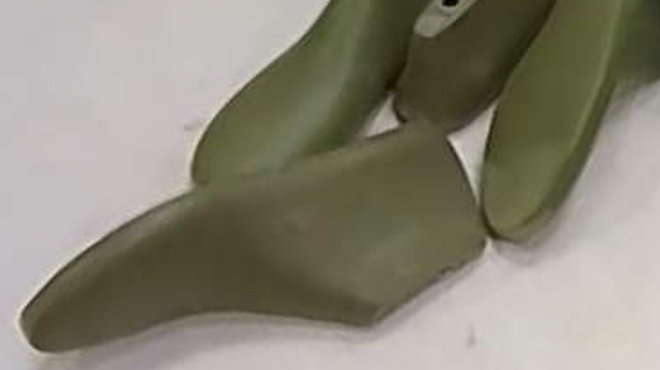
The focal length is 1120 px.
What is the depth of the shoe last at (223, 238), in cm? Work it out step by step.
Edge pixels: (24, 337), (476, 197)
Real size: about 27.7 cm
Size in the image = sqrt((476 - 24)^2 + (337 - 197)^2) = 473 px
Distance from the camera = focal length * real size / size in the image = 1120 * 27.7 / 473 = 65.6 cm
